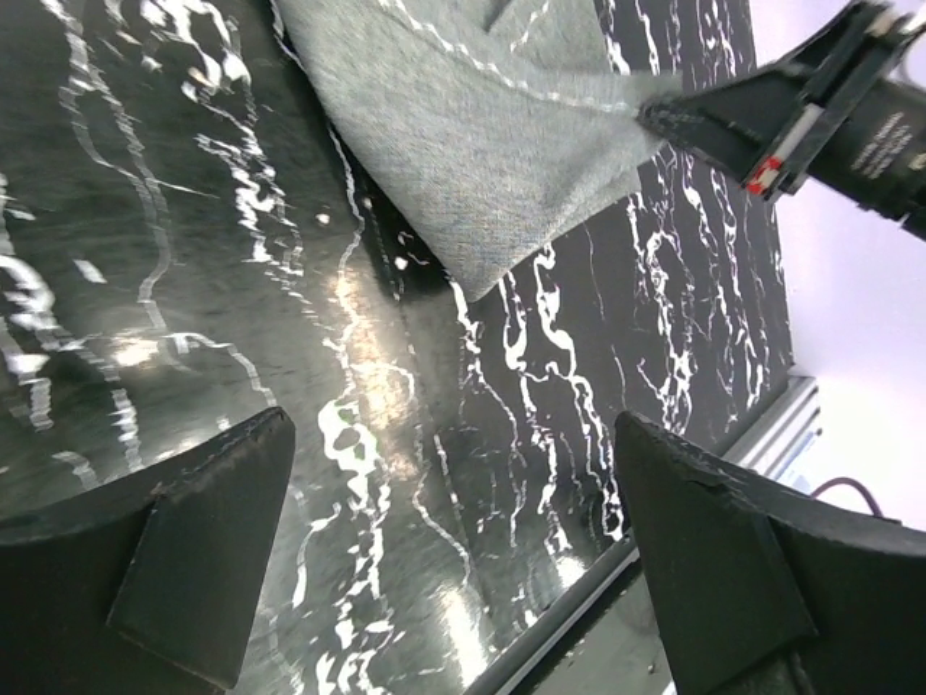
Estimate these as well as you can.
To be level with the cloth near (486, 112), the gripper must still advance 8.5 inches.
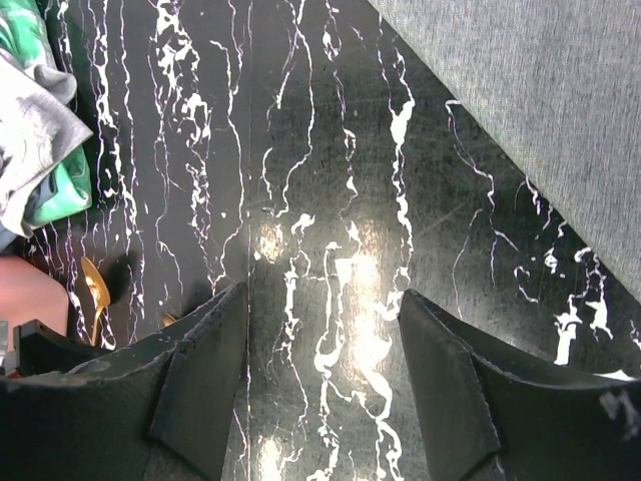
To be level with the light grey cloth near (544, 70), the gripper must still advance 5.0 inches.
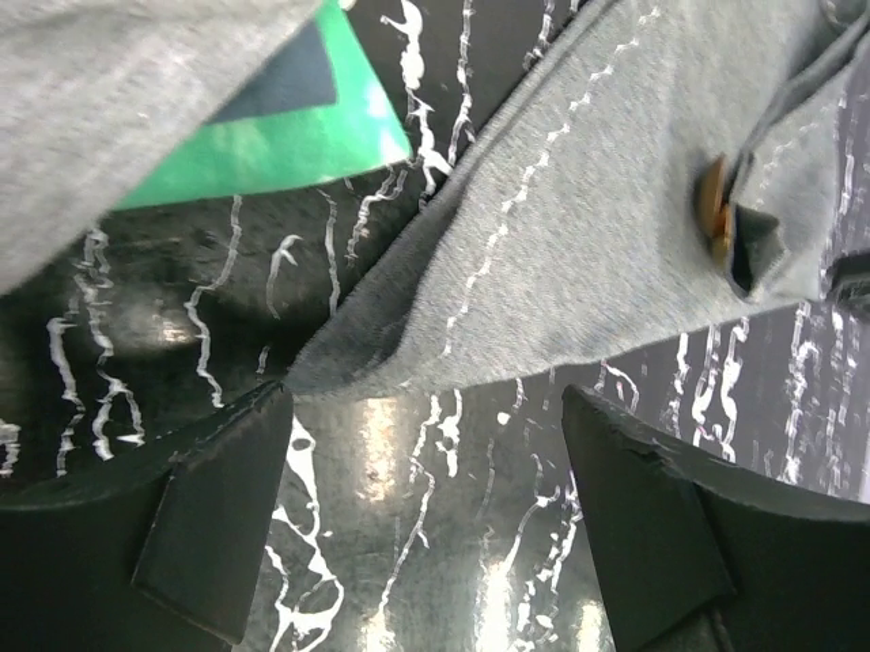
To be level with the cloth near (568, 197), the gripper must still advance 5.1 inches.
